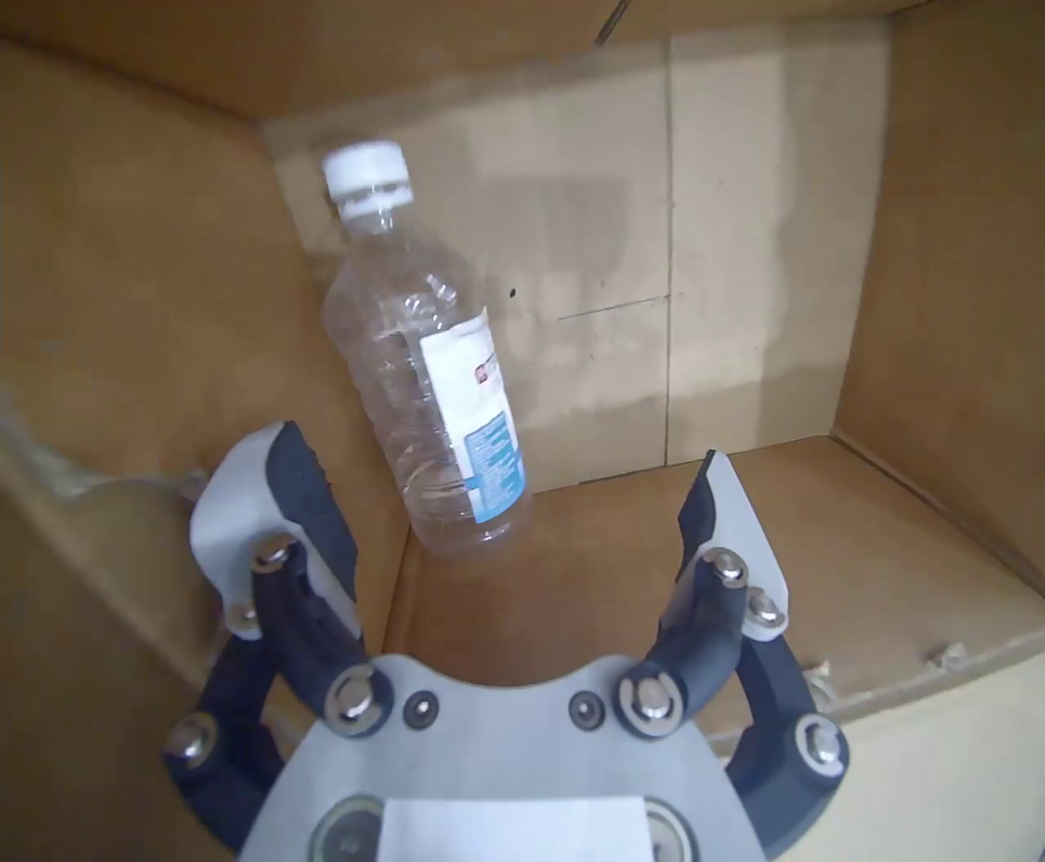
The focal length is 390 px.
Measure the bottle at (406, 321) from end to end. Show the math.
Physical span ~ 17.3 cm
Edge pixels: (333, 153), (502, 538)
Span in the image = sqrt((502 - 333)**2 + (538 - 153)**2) = 420 px
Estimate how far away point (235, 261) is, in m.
0.144
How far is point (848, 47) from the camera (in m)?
0.155
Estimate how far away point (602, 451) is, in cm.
24.7
